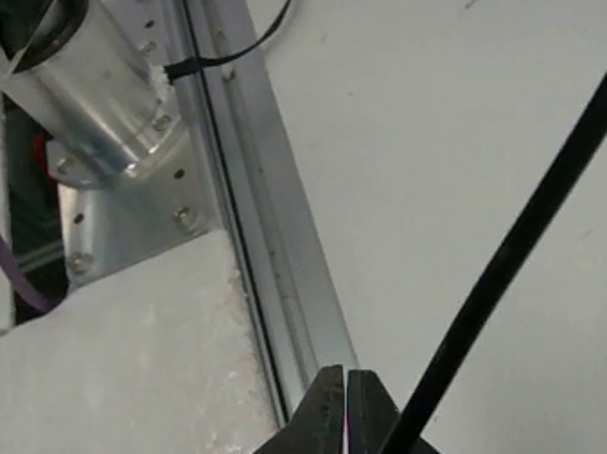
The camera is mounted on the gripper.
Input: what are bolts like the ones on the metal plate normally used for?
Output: They're used to fasten parts together.
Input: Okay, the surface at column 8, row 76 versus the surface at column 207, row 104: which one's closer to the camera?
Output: the surface at column 8, row 76
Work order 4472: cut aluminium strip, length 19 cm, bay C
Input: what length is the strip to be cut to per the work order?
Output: 19 cm
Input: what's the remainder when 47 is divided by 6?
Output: The remainder is 5.
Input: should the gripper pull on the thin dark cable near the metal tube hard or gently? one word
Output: Gently
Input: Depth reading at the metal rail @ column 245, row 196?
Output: 362mm
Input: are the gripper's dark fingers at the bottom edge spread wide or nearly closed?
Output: nearly closed
